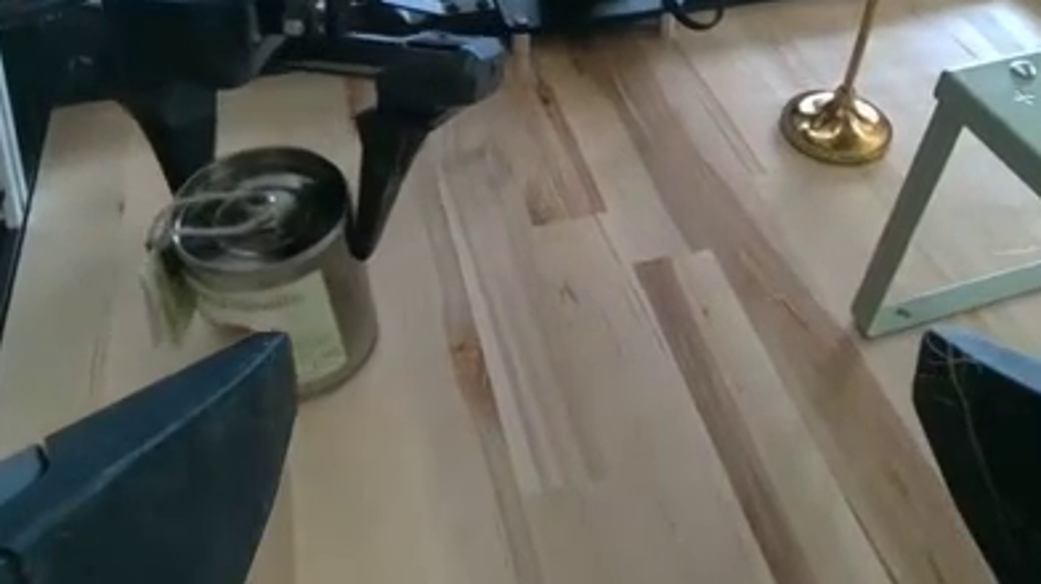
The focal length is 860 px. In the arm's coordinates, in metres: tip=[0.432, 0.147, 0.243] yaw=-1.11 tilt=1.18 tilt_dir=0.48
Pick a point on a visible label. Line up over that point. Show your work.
Visible label: pixel (293, 309)
Where the gripper would land: below the picture
Offset right in the picture ≈ -0.126 m
Offset up in the picture ≈ 0.167 m
Picture right, in the arm's axes = (cos(yaw), sin(yaw)) = (cos(-1.11), sin(-1.11)) = (0.445, -0.896)
Picture up, in the arm's axes = (-sin(yaw), cos(yaw)) = (0.896, 0.445)
Move = offset right × picture right + offset up × picture up = -0.126 × (0.445, -0.896) + 0.167 × (0.896, 0.445) = (0.094, 0.187) m
New position = tip + move = (0.432, 0.147) + (0.094, 0.187) = (0.526, 0.334) m
Distance to move = √(0.094² + 0.187²) = 0.209 m
Lined up before moving (within 0.02 m)? 0.209 ≥ 0.02, so no
